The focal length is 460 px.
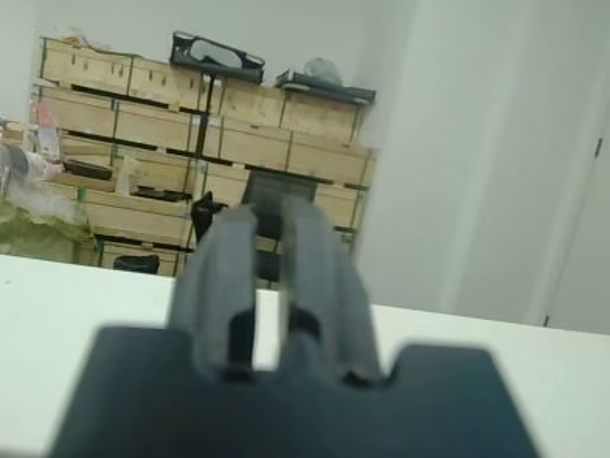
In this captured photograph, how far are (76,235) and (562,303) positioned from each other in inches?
99.71

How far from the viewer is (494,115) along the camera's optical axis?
2.668 m

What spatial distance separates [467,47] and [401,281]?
1339 mm

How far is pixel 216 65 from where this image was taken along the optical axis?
255.3cm

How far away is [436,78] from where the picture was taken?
2611mm

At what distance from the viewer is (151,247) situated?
2584 millimetres

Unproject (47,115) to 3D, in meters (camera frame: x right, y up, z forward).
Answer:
(-1.446, 0.639, 2.492)

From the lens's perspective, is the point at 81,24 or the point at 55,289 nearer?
the point at 55,289

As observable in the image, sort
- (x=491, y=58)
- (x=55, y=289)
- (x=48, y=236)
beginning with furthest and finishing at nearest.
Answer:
(x=491, y=58) > (x=48, y=236) > (x=55, y=289)

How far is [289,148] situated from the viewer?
2711mm

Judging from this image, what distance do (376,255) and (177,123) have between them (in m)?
1.380

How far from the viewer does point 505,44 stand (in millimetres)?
2622

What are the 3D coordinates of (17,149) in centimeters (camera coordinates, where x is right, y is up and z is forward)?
(-150.6, 41.8, 230.8)

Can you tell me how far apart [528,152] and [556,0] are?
0.808 m

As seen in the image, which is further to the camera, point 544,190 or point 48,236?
point 544,190

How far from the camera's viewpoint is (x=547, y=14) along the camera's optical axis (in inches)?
103.06

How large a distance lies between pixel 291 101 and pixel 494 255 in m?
1.483

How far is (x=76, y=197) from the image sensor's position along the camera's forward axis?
2489mm

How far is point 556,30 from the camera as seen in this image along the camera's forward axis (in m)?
2.629

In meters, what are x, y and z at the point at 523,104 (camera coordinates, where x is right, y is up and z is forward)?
(1.200, 0.681, 2.662)

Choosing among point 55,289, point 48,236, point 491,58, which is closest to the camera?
point 55,289

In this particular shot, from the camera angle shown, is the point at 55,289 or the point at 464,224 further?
the point at 464,224

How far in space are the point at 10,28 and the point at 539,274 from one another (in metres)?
4.008
